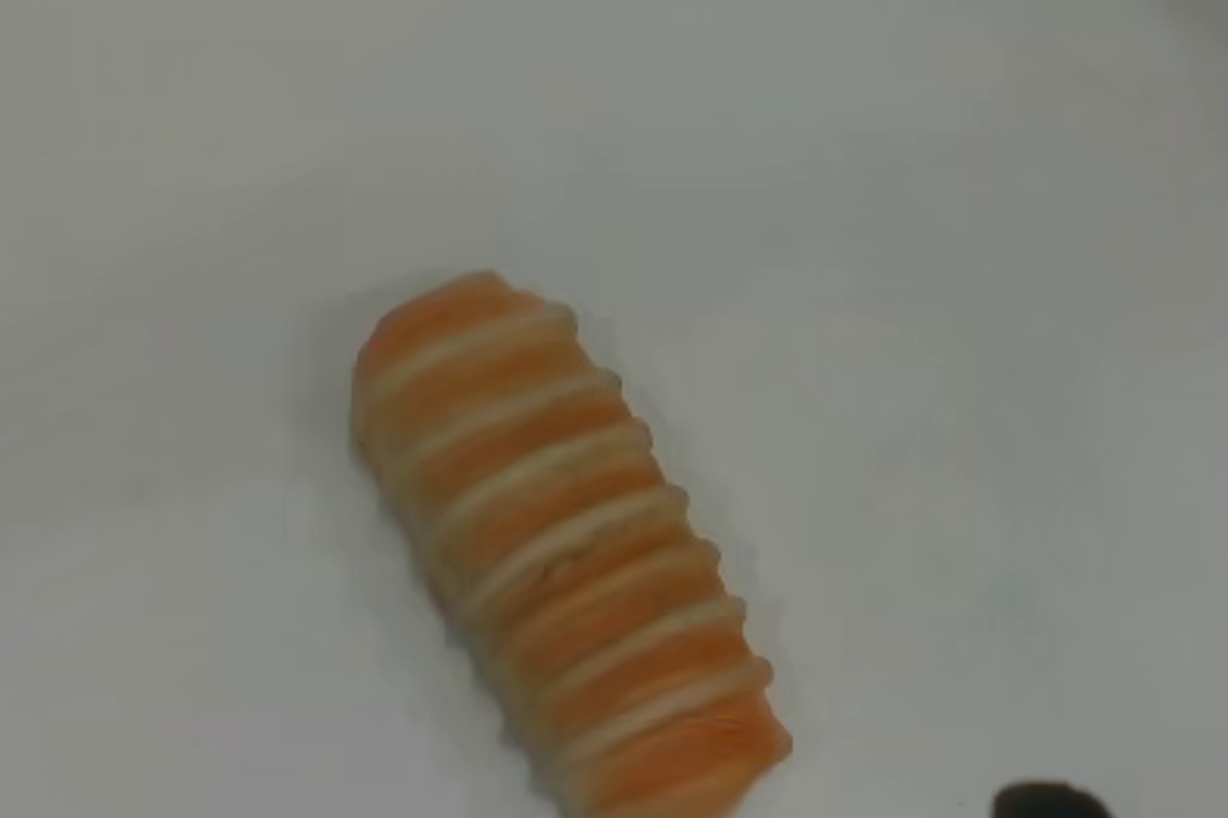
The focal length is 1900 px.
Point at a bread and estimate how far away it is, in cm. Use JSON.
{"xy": [561, 552], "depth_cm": 43.9}
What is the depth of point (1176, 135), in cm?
54.0
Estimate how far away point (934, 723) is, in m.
0.48
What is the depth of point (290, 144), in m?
0.51
